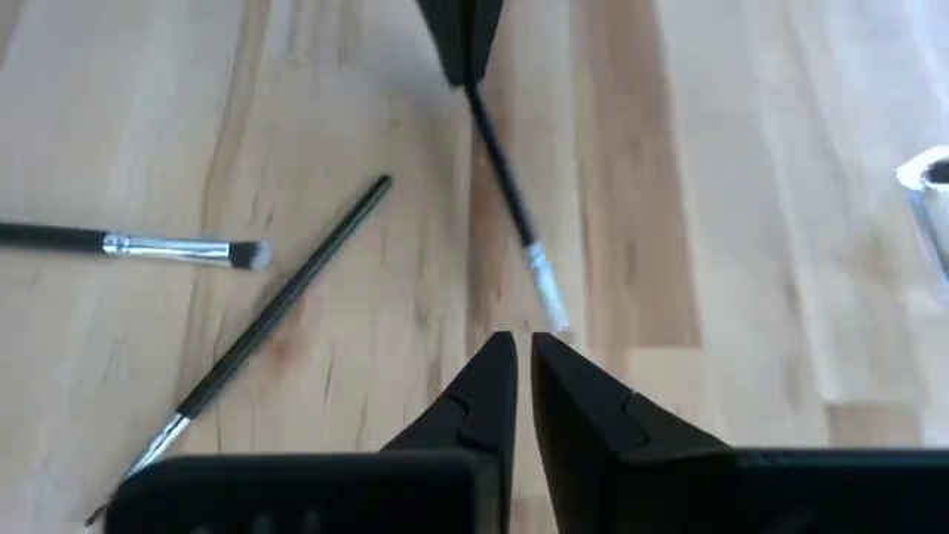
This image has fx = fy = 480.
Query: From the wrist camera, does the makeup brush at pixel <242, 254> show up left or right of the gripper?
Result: Left, I think.
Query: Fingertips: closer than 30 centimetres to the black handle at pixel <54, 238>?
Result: Yes.
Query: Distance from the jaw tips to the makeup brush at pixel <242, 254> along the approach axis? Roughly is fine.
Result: The makeup brush at pixel <242, 254> is 6 centimetres ahead.
